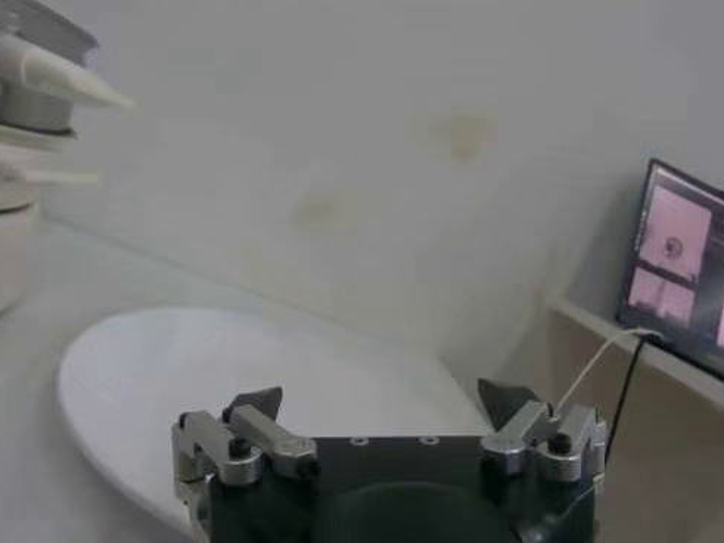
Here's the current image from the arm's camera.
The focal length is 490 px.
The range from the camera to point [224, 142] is 658 millimeters.
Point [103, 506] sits 244 millimeters from the camera.
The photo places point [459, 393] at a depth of 652 millimeters.
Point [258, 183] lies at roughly 675 millimeters from the camera.
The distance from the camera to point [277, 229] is 691 millimeters.
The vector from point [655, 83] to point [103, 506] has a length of 870 millimeters.
